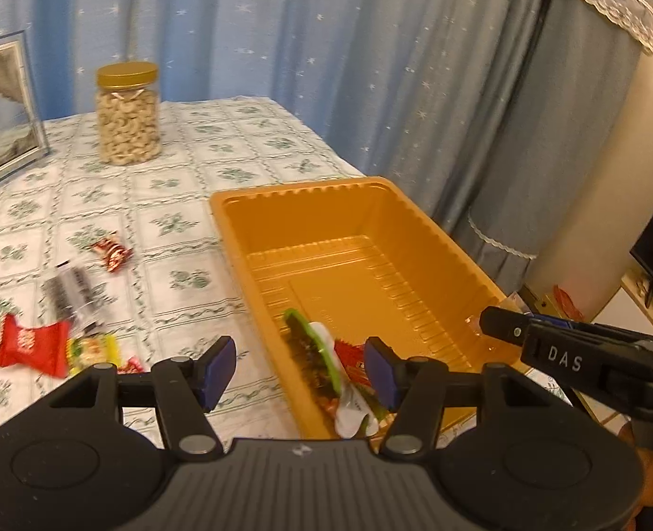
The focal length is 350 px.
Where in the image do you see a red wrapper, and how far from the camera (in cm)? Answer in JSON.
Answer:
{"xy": [351, 358], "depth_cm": 24.6}

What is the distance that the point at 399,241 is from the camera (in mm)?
384

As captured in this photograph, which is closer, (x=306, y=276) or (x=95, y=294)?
(x=95, y=294)

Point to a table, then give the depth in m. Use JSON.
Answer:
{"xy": [225, 158], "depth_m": 0.494}

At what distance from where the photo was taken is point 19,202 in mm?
328

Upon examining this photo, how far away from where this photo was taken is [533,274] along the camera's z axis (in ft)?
4.78

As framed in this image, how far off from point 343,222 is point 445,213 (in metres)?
1.14

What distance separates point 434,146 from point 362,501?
1.34m

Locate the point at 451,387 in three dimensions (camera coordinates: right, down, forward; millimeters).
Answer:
(36, 35, 92)

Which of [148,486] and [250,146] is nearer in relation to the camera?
[148,486]

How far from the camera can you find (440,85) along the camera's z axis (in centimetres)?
107.3

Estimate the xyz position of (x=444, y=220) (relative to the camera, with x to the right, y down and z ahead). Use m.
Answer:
(0.497, -0.187, 1.423)

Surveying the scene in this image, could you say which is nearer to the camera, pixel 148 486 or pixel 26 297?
pixel 148 486

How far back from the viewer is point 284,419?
0.24m

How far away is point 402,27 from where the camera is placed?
2.496 feet

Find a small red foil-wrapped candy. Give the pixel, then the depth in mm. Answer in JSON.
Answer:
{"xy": [112, 254], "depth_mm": 299}

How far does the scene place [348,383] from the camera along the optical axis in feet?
0.79

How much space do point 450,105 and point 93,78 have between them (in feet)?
3.63

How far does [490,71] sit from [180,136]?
1.09 m

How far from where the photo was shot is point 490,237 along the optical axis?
125.1cm

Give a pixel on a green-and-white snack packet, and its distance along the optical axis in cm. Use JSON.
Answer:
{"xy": [325, 361], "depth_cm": 24.9}

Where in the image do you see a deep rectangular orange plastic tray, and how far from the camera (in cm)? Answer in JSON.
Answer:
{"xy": [358, 224], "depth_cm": 41.1}

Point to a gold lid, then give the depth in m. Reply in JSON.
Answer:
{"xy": [128, 75], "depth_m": 0.363}
